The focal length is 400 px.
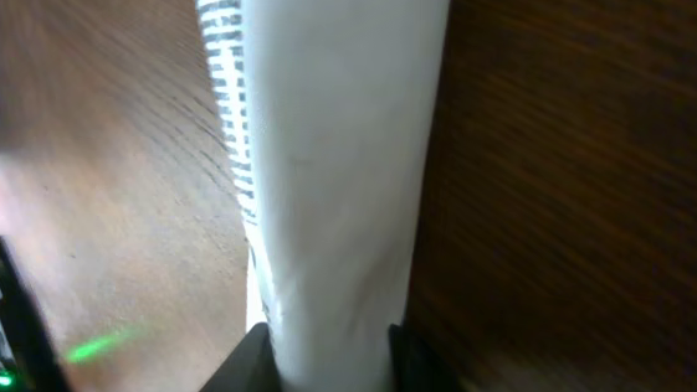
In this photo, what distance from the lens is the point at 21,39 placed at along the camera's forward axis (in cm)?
27.8

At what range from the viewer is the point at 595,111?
7.0cm

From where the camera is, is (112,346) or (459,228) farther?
(112,346)

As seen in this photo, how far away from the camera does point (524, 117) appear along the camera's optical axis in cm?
7.7

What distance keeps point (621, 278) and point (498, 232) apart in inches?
0.86

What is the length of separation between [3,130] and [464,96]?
443 millimetres

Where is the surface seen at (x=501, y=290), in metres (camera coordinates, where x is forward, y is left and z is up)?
(0.085, -0.032, -0.020)

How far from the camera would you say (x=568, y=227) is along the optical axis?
0.07 m

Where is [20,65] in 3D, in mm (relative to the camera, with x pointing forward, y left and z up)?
(290, 246, 98)

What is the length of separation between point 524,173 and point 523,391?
0.149 ft

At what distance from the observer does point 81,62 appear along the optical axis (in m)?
0.21

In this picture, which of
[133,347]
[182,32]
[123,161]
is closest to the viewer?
[182,32]

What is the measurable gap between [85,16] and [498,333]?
0.23 meters

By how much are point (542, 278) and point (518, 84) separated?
0.04m

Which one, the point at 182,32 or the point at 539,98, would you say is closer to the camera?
the point at 539,98

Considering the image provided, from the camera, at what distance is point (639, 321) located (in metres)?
0.07

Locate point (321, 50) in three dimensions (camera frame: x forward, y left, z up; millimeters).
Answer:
(74, 5, 27)

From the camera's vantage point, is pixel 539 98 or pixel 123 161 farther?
pixel 123 161

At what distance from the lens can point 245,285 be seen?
14.4cm

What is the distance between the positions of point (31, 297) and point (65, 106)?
0.26 metres

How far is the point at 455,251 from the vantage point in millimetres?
90

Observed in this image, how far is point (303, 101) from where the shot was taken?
76 mm

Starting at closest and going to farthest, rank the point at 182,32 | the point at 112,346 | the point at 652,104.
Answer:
the point at 652,104, the point at 182,32, the point at 112,346
